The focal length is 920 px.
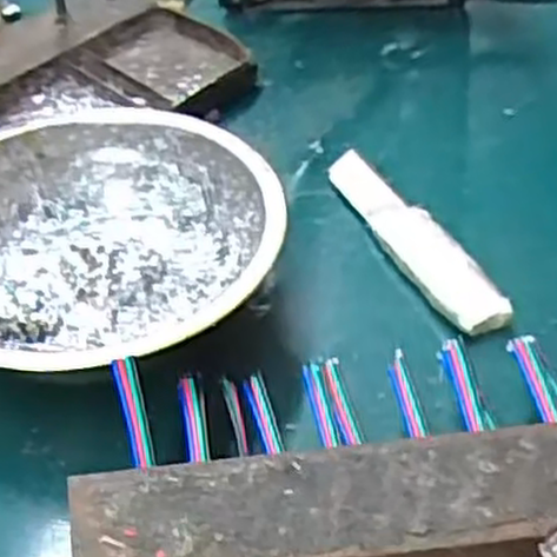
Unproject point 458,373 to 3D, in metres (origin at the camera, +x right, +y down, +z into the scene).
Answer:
(0.051, 0.028, 0.274)

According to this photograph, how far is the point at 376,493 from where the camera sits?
0.215 meters

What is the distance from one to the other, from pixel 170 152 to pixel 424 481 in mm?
169

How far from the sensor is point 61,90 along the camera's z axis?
409 millimetres

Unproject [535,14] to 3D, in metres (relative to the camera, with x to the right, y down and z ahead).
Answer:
(0.112, -0.115, 0.447)

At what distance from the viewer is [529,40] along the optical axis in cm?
44.6

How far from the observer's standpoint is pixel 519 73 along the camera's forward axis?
1.422 feet

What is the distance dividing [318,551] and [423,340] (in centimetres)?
11.8

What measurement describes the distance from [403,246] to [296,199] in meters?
0.051

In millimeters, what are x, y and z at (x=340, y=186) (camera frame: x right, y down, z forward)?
(23, -34, 363)

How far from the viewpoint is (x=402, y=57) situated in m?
0.441

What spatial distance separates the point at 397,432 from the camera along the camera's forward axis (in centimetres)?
28.1

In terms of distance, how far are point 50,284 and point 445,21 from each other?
10.33 inches

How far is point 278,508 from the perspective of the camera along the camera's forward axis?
21.0 cm

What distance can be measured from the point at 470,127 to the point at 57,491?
23.5 centimetres

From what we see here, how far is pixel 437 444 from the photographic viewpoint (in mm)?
227

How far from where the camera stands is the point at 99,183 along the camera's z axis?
34.9 centimetres
